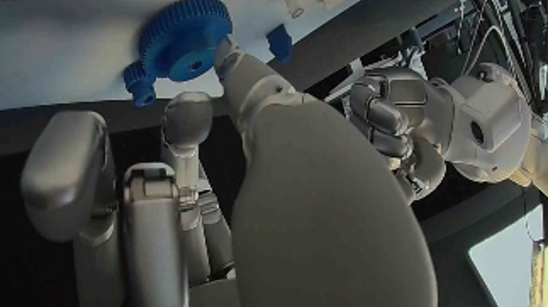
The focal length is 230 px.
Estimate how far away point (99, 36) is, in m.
0.101
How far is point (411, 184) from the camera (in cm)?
16.5
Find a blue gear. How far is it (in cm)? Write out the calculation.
Pixel: (178, 43)
Opposite edges: (140, 62), (230, 17)
Size in pixels = √((230 - 140)² + (62 - 17)²) = 101 px
True size ≈ 5.7 cm
Depth = focal length × true size / size in pixels = 230 × 5.7 / 101 = 13.0 cm
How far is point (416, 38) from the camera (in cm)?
99.1
